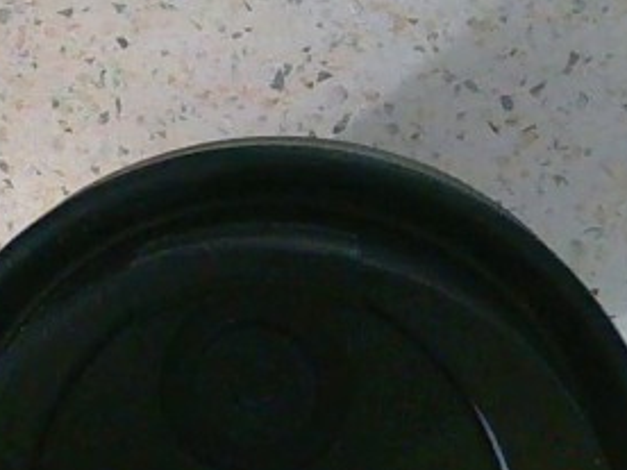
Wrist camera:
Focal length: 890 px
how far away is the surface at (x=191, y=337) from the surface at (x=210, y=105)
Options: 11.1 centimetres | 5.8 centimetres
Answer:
11.1 centimetres
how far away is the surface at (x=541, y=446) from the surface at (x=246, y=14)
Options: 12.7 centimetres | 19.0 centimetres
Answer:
12.7 centimetres
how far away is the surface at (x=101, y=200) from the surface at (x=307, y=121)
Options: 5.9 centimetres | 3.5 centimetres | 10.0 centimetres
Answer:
10.0 centimetres
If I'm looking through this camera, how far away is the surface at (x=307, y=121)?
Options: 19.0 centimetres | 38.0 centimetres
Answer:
19.0 centimetres
